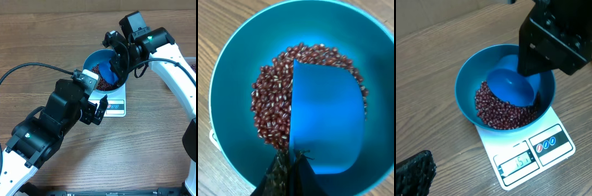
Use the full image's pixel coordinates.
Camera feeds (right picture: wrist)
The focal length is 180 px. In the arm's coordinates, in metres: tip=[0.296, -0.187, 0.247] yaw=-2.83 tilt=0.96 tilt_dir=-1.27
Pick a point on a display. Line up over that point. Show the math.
Display: pixel (518, 162)
Spot straight below the gripper: (518, 184)
Error right in the picture ≈ -0.002 m
Error up in the picture ≈ 0.036 m
Picture right, in the arm's axes = (cos(yaw), sin(yaw)) = (cos(-2.83), sin(-2.83)) = (-0.952, -0.307)
Picture up, in the arm's axes = (-sin(yaw), cos(yaw)) = (0.307, -0.952)
Move = error right * picture right + error up * picture up = -0.002 * (-0.952, -0.307) + 0.036 * (0.307, -0.952) = (0.013, -0.034) m
New position = tip + move = (0.296, -0.187) + (0.013, -0.034) = (0.309, -0.221) m
Distance to move = sqrt(0.013^2 + (-0.034)^2) = 0.036 m
Lined up already (within 0.02 m)? 0.036 >= 0.02, so no
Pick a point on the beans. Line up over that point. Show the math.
Beans: pixel (500, 111)
Spot straight below the gripper: (518, 184)
Error right in the picture ≈ -0.034 m
Error up in the picture ≈ 0.118 m
Picture right, in the arm's axes = (cos(yaw), sin(yaw)) = (cos(-2.83), sin(-2.83)) = (-0.952, -0.307)
Picture up, in the arm's axes = (-sin(yaw), cos(yaw)) = (0.307, -0.952)
Move = error right * picture right + error up * picture up = -0.034 * (-0.952, -0.307) + 0.118 * (0.307, -0.952) = (0.069, -0.102) m
New position = tip + move = (0.296, -0.187) + (0.069, -0.102) = (0.365, -0.289) m
Distance to move = sqrt(0.069^2 + (-0.102)^2) = 0.123 m
Lined up already (within 0.02 m)? 0.123 >= 0.02, so no
